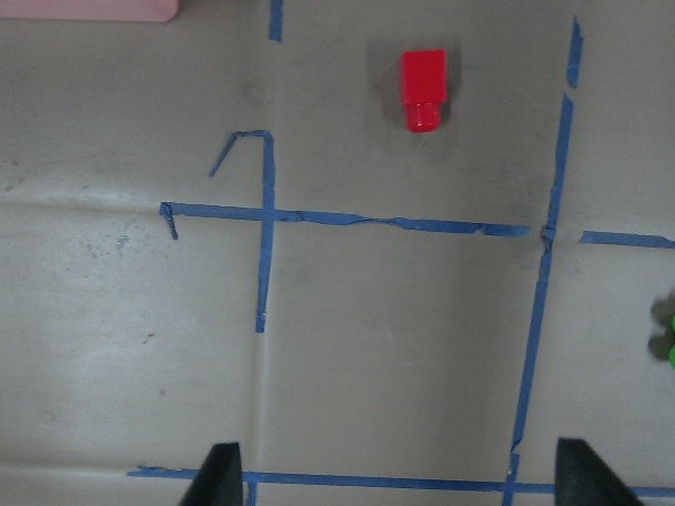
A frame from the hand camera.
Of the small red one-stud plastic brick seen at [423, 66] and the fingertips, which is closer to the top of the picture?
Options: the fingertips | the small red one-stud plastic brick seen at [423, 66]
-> the small red one-stud plastic brick seen at [423, 66]
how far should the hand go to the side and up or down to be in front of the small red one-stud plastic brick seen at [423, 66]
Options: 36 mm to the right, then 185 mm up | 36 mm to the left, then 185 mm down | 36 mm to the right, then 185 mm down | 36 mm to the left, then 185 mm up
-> 36 mm to the right, then 185 mm up
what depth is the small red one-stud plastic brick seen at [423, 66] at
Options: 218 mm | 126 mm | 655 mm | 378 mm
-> 378 mm
